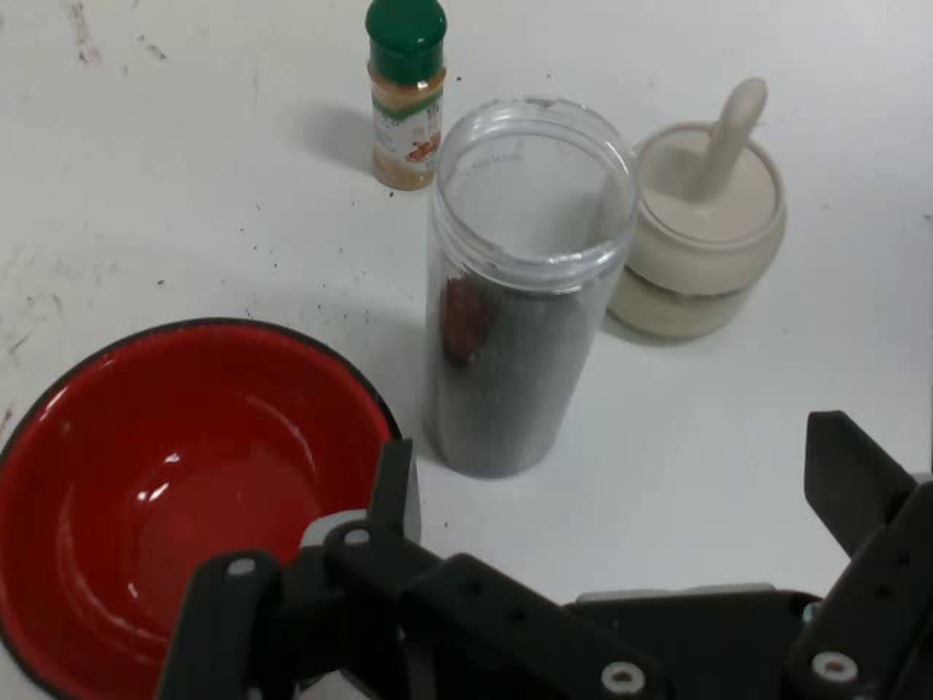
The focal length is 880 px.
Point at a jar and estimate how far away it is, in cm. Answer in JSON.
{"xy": [535, 188], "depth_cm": 27.7}
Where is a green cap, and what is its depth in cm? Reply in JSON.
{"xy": [406, 29], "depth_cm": 38.9}
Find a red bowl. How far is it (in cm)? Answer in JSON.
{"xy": [198, 438], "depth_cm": 38.3}
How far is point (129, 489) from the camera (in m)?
0.370
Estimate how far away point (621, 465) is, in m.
0.408
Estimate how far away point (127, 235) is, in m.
0.450
